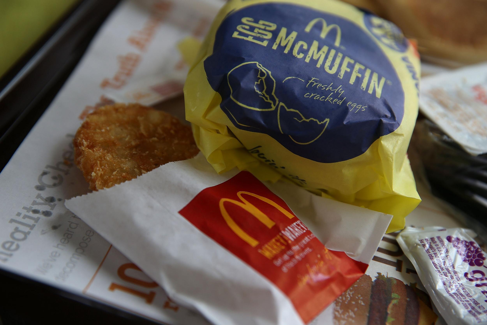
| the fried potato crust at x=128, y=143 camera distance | 24.3cm |
